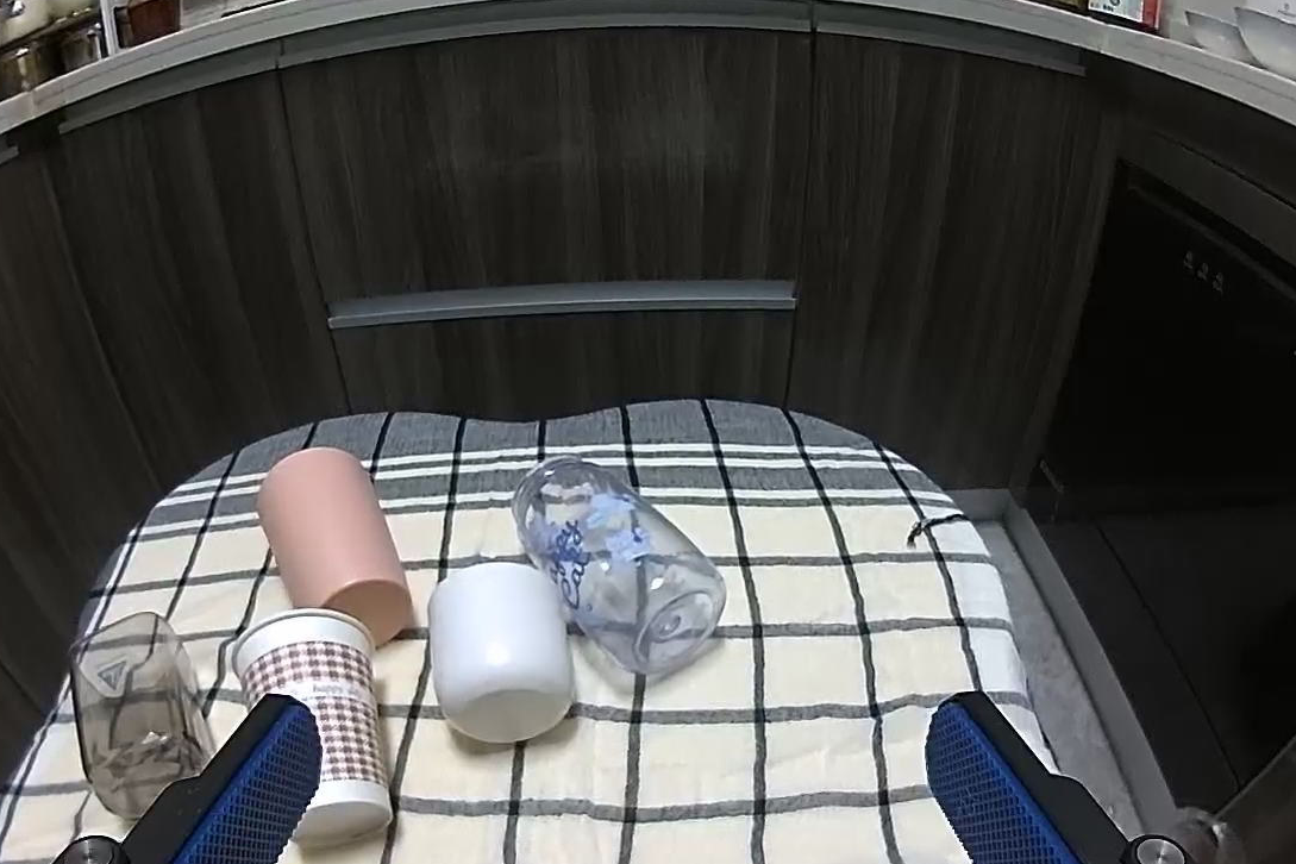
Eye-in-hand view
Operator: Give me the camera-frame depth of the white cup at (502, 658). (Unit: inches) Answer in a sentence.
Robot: The range from the camera to the white cup at (502, 658) is 12.2 in.
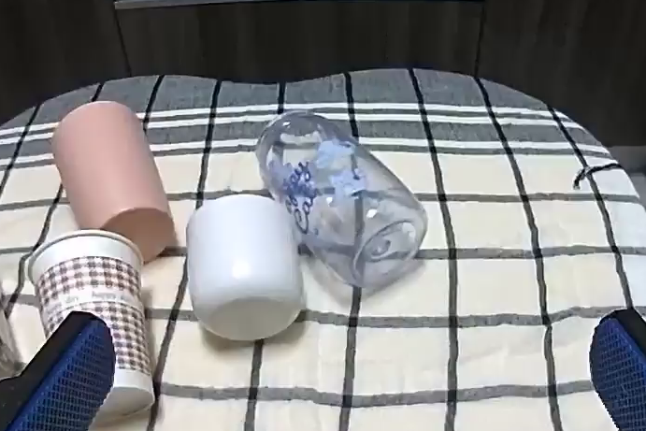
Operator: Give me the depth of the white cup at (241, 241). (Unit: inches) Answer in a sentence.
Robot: The range from the camera to the white cup at (241, 241) is 12.3 in.
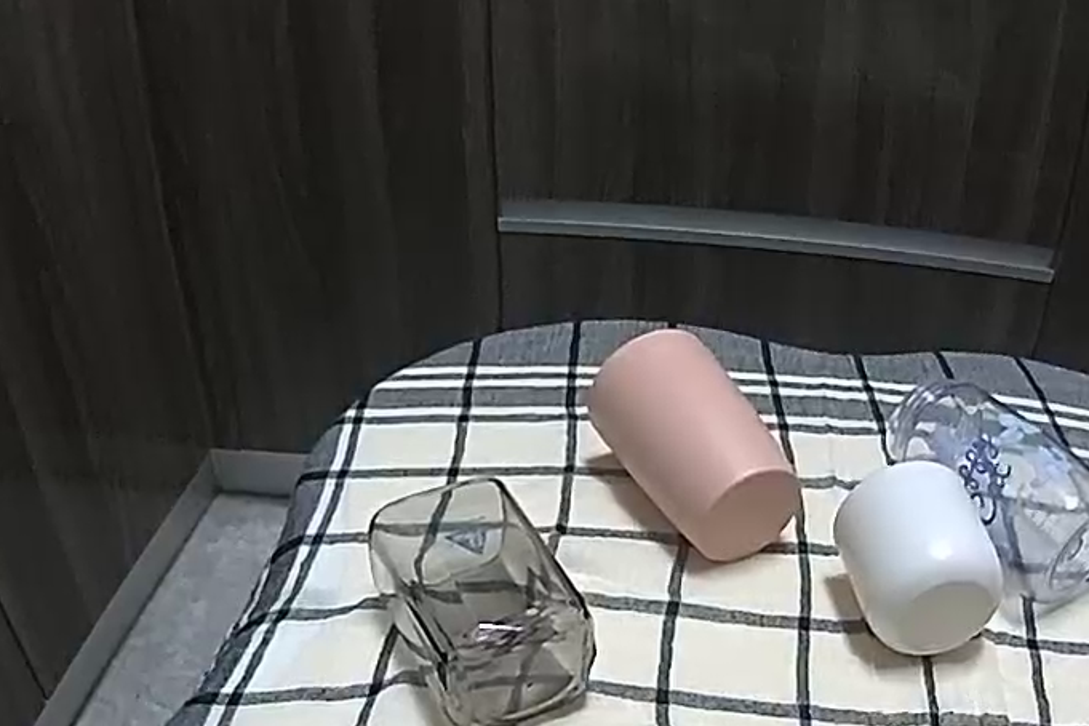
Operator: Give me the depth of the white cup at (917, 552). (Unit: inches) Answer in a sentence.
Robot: The range from the camera to the white cup at (917, 552) is 15.3 in.
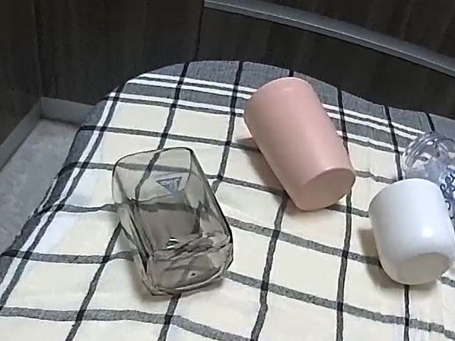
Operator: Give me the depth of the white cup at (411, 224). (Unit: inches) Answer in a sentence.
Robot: The range from the camera to the white cup at (411, 224) is 13.1 in.
